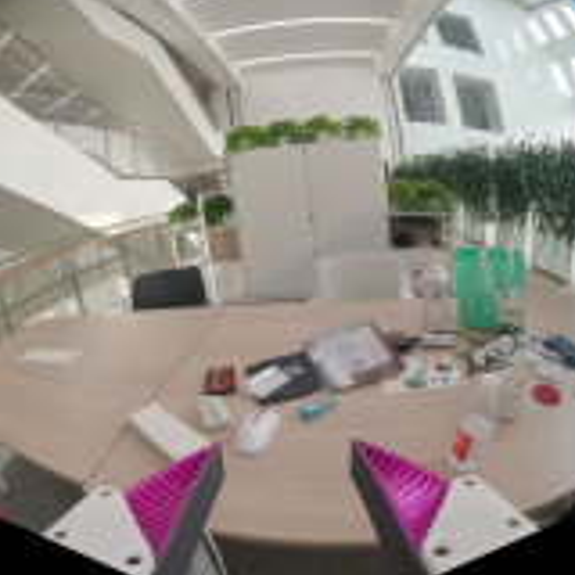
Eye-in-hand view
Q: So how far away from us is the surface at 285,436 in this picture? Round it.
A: About 55 centimetres.
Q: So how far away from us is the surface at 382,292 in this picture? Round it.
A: About 131 centimetres.
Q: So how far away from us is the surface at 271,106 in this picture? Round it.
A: About 676 centimetres.
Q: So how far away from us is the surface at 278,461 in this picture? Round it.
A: About 49 centimetres.
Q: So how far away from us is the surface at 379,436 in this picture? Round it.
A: About 52 centimetres.
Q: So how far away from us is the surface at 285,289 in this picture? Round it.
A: About 334 centimetres.
